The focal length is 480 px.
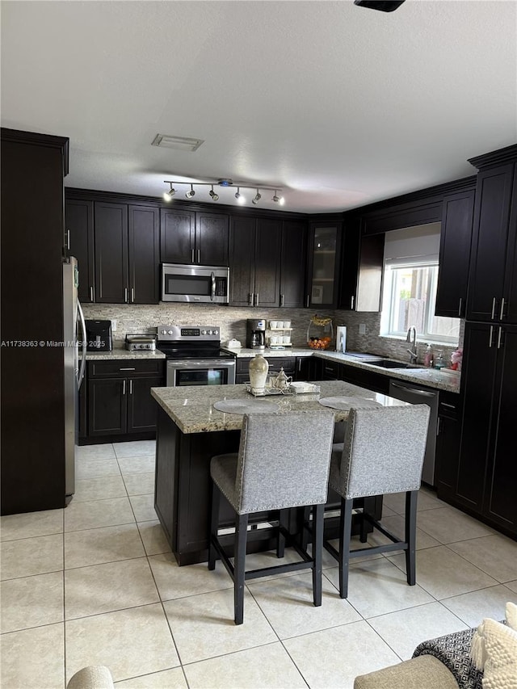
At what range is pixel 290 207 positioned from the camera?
5.33 m

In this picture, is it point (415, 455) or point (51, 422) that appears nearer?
point (415, 455)

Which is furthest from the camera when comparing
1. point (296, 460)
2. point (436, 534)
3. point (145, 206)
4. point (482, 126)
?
point (145, 206)

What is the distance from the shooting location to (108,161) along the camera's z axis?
368cm

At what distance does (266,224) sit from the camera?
560cm

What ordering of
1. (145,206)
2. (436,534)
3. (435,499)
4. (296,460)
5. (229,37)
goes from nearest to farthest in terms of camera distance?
(229,37), (296,460), (436,534), (435,499), (145,206)

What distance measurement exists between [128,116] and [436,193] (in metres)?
2.69

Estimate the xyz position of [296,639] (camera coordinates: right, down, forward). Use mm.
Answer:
(169, 1324, 2148)

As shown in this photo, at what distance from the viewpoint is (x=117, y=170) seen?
392 cm

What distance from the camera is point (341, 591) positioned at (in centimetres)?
246

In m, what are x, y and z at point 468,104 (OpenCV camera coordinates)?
(1.05, -1.20, 2.39)

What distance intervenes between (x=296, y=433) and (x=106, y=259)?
3.46m

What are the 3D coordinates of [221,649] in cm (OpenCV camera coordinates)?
(-16, 132, 207)

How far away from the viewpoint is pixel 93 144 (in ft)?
10.6

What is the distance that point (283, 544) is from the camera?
278cm

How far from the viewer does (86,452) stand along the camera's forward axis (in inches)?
179

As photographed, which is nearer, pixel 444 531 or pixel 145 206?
pixel 444 531

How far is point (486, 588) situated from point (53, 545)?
2483mm

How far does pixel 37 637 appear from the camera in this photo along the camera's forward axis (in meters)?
2.10

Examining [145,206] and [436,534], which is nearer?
[436,534]

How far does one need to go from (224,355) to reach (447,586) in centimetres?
329

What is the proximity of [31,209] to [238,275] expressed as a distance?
275 centimetres

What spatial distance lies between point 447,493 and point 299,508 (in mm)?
1448
